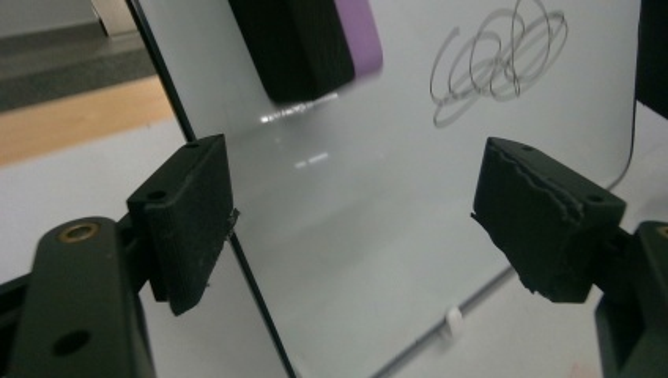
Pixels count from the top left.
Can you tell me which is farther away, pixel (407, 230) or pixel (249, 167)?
Pixel (407, 230).
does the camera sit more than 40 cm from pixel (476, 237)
No.
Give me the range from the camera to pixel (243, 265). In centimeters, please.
15.8 cm.
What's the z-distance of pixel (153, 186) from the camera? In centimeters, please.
Looks like 7.8 cm.
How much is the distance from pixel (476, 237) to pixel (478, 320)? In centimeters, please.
My estimate is 7.8 cm.
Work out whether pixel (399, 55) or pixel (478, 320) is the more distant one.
I'd go with pixel (478, 320).
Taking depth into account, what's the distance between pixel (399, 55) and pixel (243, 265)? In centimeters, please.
Approximately 13.3 cm.
